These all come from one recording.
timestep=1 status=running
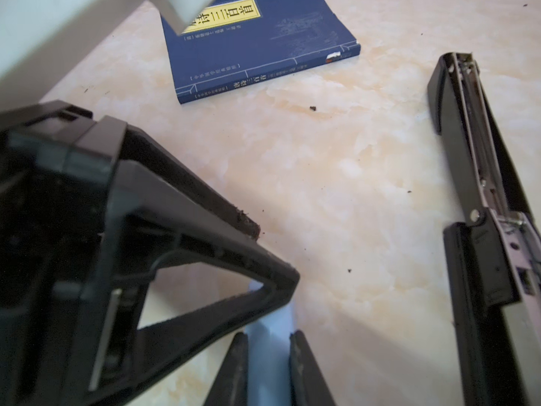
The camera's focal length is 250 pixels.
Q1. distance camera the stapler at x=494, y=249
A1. 12.0 centimeters

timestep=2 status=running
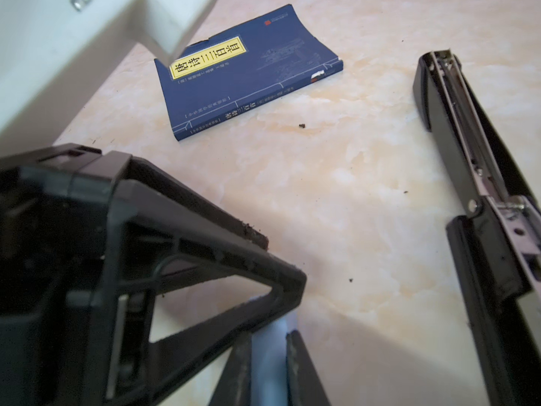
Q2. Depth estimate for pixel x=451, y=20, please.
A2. 28.0 centimeters

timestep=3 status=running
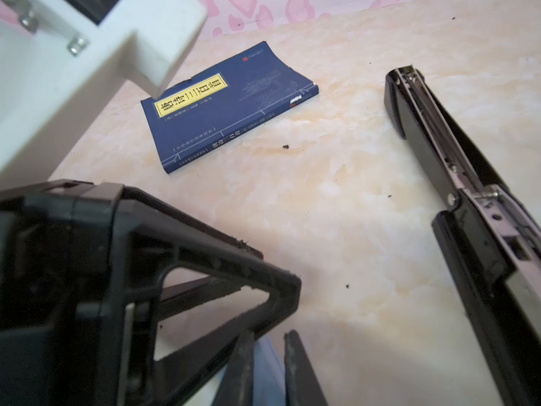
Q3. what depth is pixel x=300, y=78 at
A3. 29.6 centimeters

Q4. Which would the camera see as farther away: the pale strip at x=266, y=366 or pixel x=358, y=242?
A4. pixel x=358, y=242

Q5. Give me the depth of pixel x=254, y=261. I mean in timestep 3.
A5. 9.4 centimeters

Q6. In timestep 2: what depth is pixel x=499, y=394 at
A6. 10.0 centimeters

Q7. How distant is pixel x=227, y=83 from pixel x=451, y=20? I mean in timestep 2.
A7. 25.4 centimeters

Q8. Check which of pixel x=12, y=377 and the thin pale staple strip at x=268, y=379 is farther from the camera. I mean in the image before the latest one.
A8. the thin pale staple strip at x=268, y=379

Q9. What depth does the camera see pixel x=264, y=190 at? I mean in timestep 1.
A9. 18.0 centimeters

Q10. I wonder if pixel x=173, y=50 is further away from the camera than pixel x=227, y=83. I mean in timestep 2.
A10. no

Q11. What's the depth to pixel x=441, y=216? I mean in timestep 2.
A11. 15.2 centimeters

